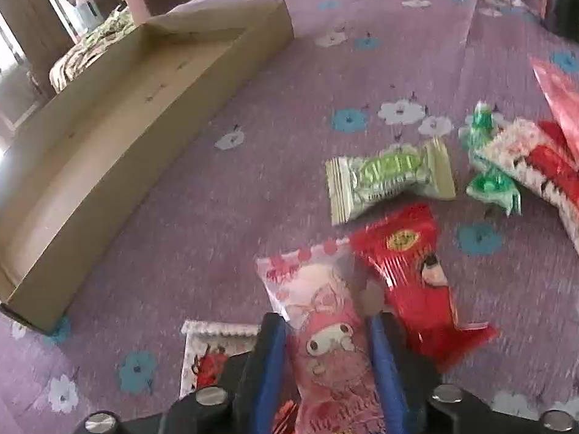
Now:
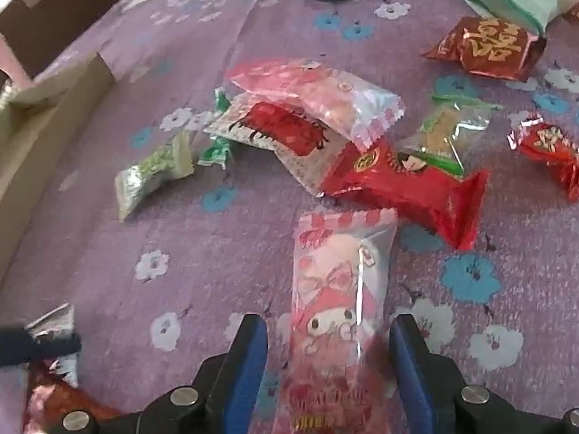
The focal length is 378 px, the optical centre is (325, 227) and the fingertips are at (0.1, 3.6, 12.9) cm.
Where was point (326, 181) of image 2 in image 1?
out of view
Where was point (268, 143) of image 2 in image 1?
[561, 201]
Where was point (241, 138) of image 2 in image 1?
[529, 182]
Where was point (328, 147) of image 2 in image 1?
out of view
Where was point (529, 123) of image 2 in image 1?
out of view
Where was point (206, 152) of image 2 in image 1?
[477, 181]
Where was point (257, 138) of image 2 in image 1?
[549, 190]
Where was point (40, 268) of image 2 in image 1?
[184, 244]
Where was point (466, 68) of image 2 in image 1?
out of view
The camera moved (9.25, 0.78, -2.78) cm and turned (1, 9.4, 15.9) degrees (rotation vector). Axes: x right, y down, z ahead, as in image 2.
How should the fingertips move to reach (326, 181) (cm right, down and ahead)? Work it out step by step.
Same point in image 1: out of view, so can't triangulate
Depth ≈ 16.1 cm
Right of the camera = (x - centre x) × depth / focal length = (326 - 325) × 16.1 / 378 = 0.0 cm
Down from the camera = (y - centre y) × depth / focal length = (181 - 227) × 16.1 / 378 = -2.0 cm
From the fingertips = (right, down, depth) - fingertips = (0.0, -2.0, 16.1) - (0.1, 3.6, 12.9) = (-0.1, -5.6, 3.2) cm
Is that point where the fingertips would close? no
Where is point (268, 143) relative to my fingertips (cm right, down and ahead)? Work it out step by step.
Same point in image 1: (561, 201)
Lens distortion: too large to triangulate
Depth ≈ 16.9 cm
Right of the camera = (x - centre x) × depth / focal length = (268 - 325) × 16.9 / 378 = -2.5 cm
Down from the camera = (y - centre y) × depth / focal length = (143 - 227) × 16.9 / 378 = -3.8 cm
From the fingertips = (right, down, depth) - fingertips = (-2.5, -3.8, 16.9) - (0.1, 3.6, 12.9) = (-2.6, -7.4, 4.0) cm
Is that point where the fingertips would close? no
